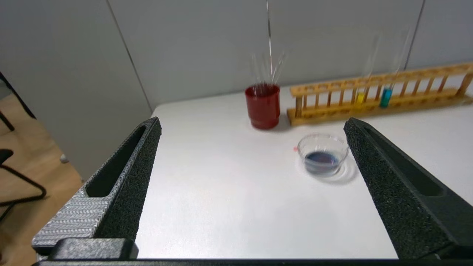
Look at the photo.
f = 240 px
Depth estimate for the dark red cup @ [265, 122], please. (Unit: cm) 55.7 centimetres
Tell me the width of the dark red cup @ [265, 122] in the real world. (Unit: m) 0.073 metres
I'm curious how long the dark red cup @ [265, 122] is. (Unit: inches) 4.3 inches
